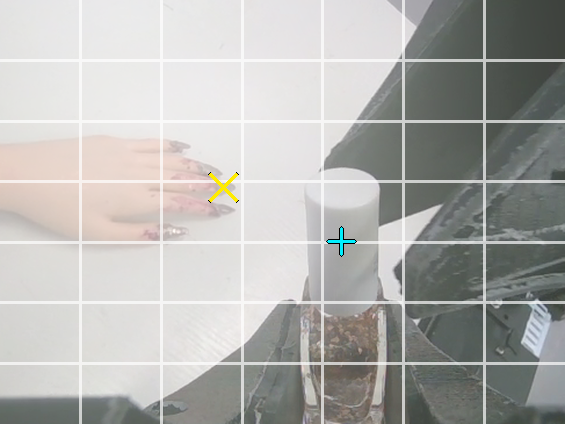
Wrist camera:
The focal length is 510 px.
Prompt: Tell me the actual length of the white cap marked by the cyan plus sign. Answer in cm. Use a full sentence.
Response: The estimated length of the white cap marked by the cyan plus sign is 3.3 cm.

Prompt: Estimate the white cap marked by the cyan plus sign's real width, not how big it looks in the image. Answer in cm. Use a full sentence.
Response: The width across the white cap marked by the cyan plus sign works out to 1.5 cm.

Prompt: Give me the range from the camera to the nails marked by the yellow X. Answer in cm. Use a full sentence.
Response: From the lens, the nails marked by the yellow X is about 46.7 cm away.

